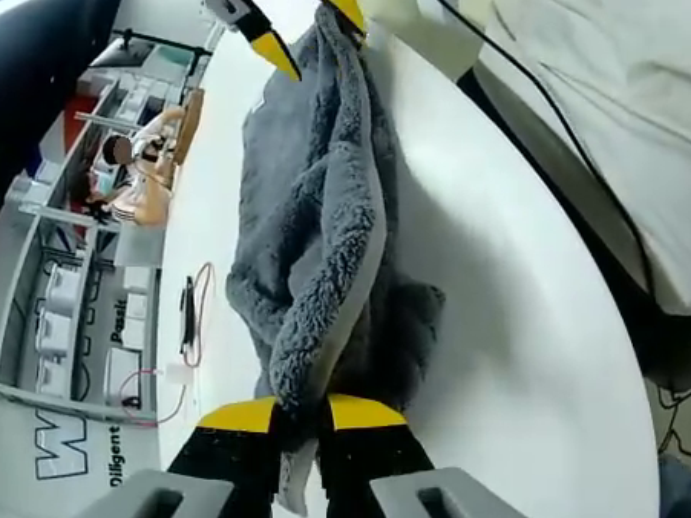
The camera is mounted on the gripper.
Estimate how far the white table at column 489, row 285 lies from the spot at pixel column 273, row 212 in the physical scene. 7.6 inches
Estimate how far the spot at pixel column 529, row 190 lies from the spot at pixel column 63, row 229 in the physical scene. 132.5 inches
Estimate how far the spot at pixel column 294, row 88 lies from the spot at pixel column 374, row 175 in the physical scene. 10.2 inches
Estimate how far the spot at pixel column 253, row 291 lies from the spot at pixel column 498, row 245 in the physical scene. 7.8 inches
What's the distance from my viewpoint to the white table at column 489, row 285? 5.9 inches
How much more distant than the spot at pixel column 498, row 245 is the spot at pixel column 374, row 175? 1.2 inches
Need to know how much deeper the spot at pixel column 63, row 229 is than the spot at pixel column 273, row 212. 74.2 inches
